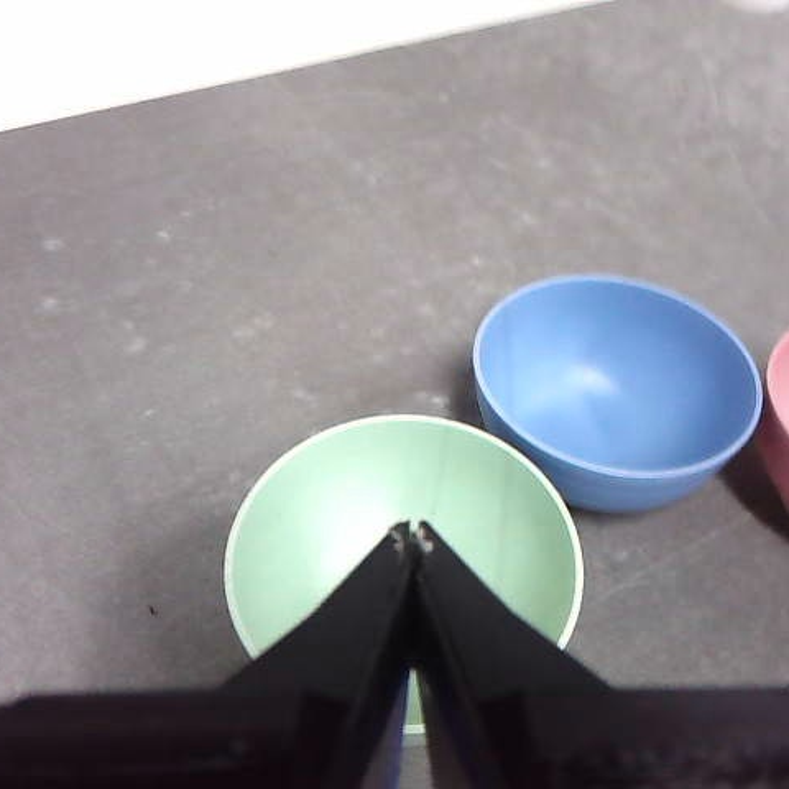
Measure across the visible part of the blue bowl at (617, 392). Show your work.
Real size ≈ 14.7 cm
Edge pixels: (514, 291), (711, 475)
Apparent size = √((711 - 514)² + (475 - 291)²) = 270 px
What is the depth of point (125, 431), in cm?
44.7
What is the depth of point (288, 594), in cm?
34.7
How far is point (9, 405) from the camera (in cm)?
45.8
